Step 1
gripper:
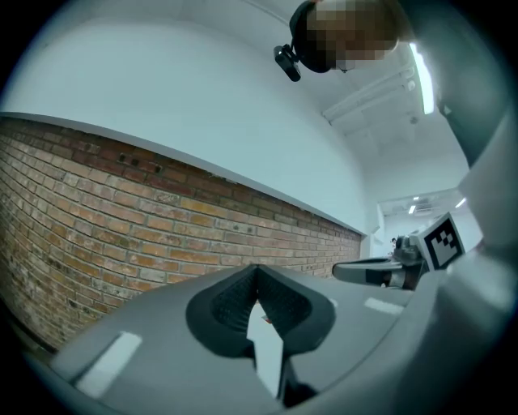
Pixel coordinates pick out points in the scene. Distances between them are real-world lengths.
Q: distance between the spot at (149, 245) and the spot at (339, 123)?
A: 2731 mm
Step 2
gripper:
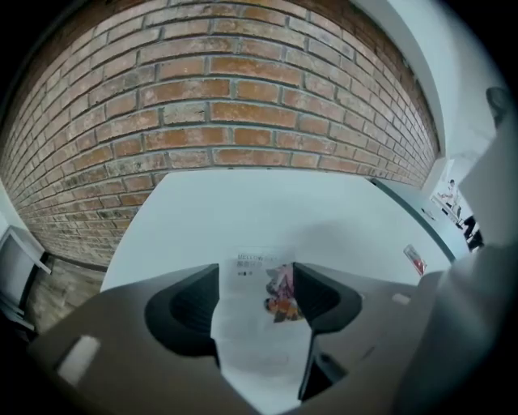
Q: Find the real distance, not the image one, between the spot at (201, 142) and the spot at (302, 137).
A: 291 mm
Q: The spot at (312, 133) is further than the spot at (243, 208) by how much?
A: 111 mm
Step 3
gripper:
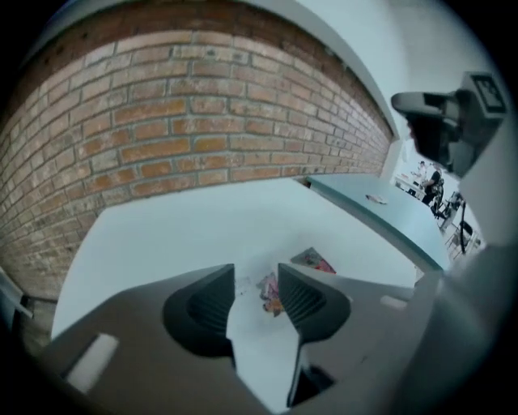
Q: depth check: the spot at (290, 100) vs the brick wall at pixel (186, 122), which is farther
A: the spot at (290, 100)
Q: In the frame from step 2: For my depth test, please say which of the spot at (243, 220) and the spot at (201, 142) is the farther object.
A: the spot at (201, 142)
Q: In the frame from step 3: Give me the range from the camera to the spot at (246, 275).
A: 183 mm
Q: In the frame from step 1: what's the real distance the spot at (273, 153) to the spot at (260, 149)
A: 81 mm
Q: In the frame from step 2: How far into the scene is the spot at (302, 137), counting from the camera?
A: 328 mm
